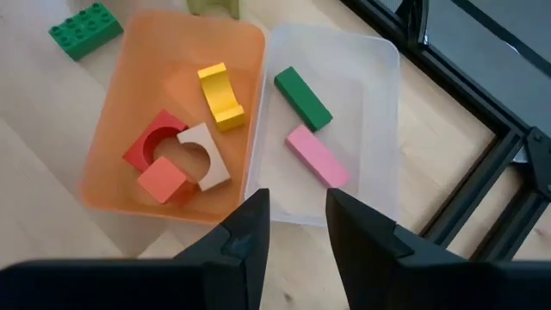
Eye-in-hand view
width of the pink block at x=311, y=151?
1.1 inches.
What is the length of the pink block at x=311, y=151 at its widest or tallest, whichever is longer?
3.0 inches.
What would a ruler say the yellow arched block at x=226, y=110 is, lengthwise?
2.6 inches.
